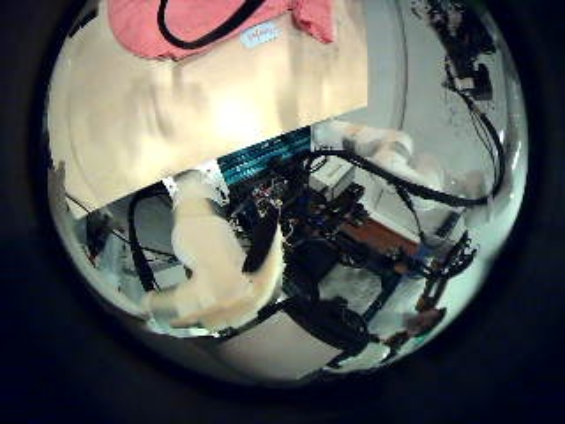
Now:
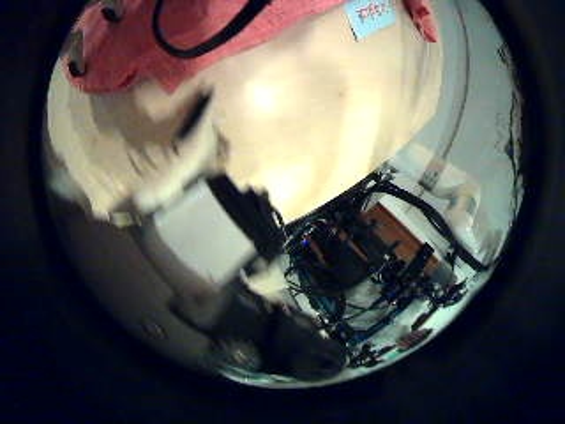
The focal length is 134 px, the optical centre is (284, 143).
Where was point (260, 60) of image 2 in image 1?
[206, 58]
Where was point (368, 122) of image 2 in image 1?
[265, 88]
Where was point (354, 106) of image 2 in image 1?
[250, 78]
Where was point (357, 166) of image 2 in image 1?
[267, 119]
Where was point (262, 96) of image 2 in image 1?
[206, 69]
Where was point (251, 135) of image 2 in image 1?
[201, 83]
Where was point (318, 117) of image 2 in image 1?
[230, 80]
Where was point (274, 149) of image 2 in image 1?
[209, 91]
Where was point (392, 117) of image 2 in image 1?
[290, 90]
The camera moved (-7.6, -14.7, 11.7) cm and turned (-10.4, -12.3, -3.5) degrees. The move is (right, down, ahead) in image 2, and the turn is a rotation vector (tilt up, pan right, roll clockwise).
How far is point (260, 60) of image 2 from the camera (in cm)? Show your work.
In image 1: (206, 58)
Lens distortion: too large to triangulate
Depth ≈ 7.1 cm
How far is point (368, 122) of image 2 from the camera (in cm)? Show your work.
In image 1: (265, 88)
Lens distortion: too large to triangulate
Depth ≈ 14.4 cm
